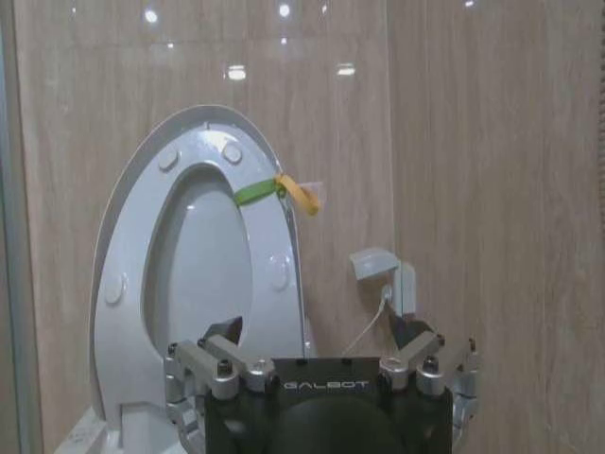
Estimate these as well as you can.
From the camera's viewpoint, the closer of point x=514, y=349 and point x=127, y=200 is point x=514, y=349.
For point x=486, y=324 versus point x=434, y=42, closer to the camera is point x=486, y=324.
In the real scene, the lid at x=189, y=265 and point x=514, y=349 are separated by 57.4 cm, point to point.
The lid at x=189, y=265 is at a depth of 62.5 cm.
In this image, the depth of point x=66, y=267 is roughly 87.5 cm.
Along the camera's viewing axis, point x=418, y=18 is 69.8 cm out.
